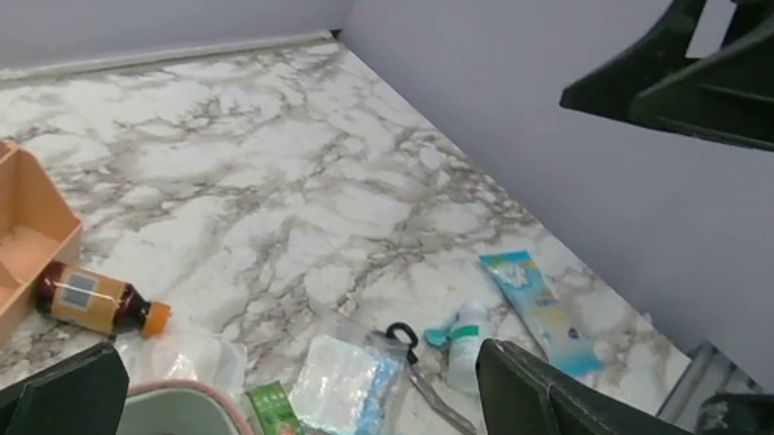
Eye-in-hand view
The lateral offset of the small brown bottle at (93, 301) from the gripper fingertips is 17 centimetres left.
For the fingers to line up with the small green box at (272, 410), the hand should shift 4 centimetres left.
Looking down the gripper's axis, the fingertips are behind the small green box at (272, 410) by 15 centimetres.
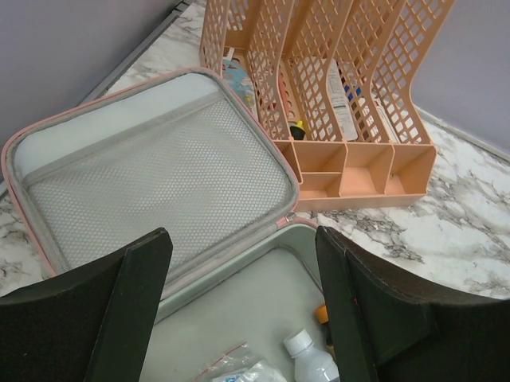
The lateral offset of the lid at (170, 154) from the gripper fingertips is 8 centimetres left.
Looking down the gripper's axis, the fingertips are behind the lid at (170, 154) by 17 centimetres.
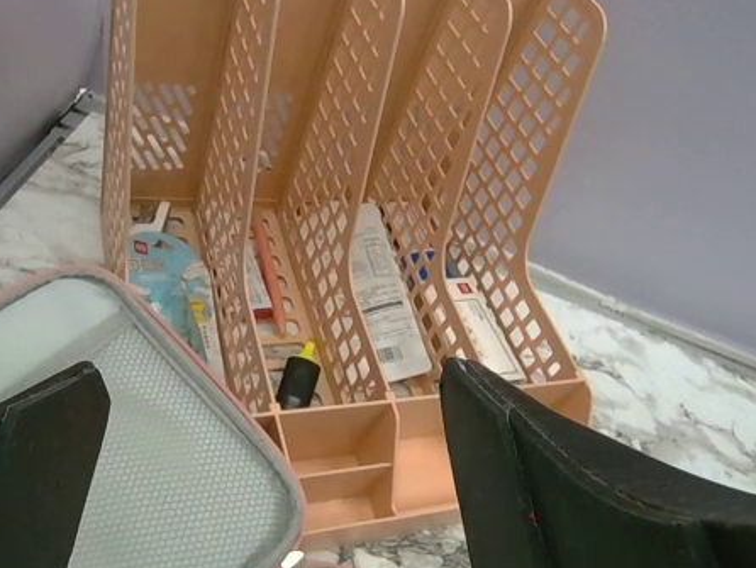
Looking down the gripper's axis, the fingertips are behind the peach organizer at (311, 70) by 38 centimetres.
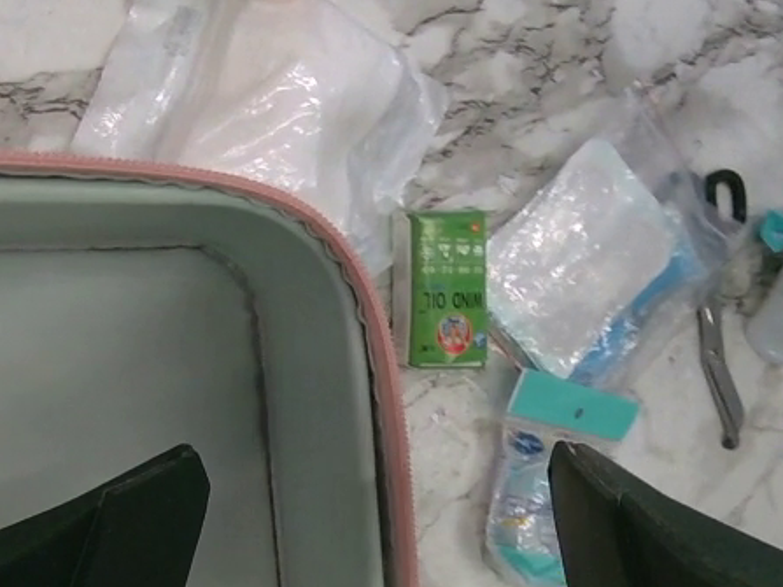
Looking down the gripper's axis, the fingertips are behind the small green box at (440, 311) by 9 centimetres.
